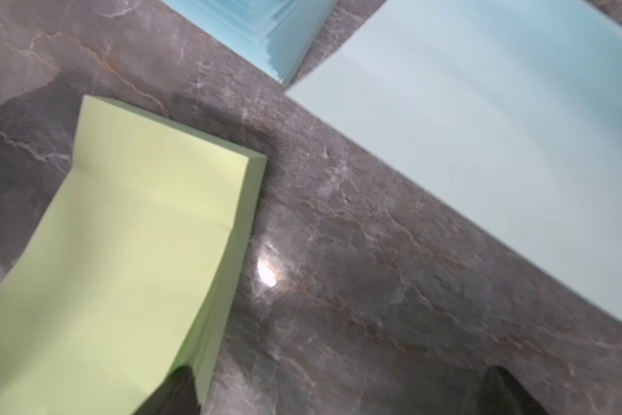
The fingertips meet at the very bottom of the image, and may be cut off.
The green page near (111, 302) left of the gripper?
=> yep
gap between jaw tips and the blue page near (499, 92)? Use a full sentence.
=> The separation between the fingertips and the blue page near (499, 92) measures 8.0 cm.
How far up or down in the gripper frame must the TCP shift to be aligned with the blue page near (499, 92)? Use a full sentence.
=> The up/down offset of the blue page near (499, 92) from the tool axis, in the gripper frame, is 6.0 cm up.
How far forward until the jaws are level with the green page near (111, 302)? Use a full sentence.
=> The fingertips would draw even with the green page near (111, 302) after a forward move of 1.0 cm.
